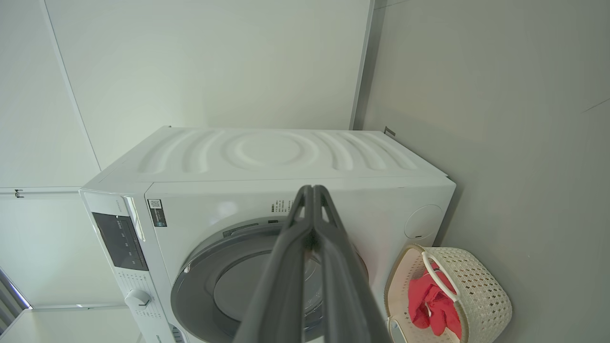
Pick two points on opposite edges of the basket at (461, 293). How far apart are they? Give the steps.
Physical span ≈ 27.8 cm
Opposite edges: (384, 293), (505, 293)
Span in the image = 505 - 384 = 121 px
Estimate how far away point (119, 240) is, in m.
0.495
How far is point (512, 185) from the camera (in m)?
0.443
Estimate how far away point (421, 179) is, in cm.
52.2
